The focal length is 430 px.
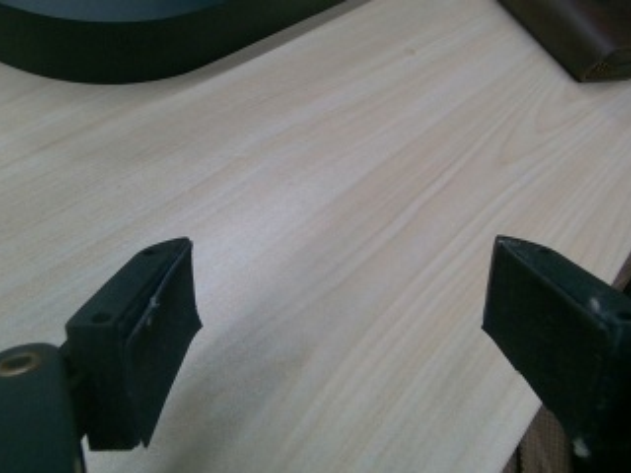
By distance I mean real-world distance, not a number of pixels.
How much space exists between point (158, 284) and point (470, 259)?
0.137 meters

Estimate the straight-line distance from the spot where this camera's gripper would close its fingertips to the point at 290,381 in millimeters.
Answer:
48

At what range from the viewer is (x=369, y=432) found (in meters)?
0.137

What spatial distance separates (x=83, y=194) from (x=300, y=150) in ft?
0.285

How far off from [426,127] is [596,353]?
16.2 cm

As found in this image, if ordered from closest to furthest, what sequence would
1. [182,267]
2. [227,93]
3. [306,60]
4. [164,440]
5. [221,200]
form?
[182,267]
[164,440]
[221,200]
[227,93]
[306,60]

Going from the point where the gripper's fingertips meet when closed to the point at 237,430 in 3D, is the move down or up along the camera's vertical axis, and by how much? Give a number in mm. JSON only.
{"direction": "down", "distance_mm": 51}

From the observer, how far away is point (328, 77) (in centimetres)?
21.2

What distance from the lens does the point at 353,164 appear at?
0.189 meters

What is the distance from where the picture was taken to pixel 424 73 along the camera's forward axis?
0.765ft

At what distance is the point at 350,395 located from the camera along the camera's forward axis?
14.1 centimetres

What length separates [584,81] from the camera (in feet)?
0.873

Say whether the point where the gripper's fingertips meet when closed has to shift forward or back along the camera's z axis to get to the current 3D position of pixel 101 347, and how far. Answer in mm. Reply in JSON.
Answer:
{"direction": "back", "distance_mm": 50}

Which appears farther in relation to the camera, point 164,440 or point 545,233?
point 545,233

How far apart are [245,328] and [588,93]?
25.3 centimetres

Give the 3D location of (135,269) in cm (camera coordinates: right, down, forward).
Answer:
(-3.5, 0.6, 8.1)

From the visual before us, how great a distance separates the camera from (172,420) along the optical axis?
124mm

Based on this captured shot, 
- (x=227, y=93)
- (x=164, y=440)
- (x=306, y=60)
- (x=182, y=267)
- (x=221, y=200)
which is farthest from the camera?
(x=306, y=60)

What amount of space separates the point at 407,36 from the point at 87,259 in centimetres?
20.7

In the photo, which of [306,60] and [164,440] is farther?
[306,60]

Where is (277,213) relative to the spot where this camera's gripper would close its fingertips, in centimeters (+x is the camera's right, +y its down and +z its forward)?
(-2.1, -1.6, 5.3)

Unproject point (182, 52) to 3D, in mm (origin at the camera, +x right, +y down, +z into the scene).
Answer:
(-57, -78, 180)

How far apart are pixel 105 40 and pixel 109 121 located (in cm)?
3.0

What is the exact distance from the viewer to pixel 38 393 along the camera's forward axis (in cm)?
5.6

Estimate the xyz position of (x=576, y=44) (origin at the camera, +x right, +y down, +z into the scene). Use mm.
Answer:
(158, -116, 263)

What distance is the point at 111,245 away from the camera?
144mm

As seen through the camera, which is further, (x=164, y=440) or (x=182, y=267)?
(x=164, y=440)
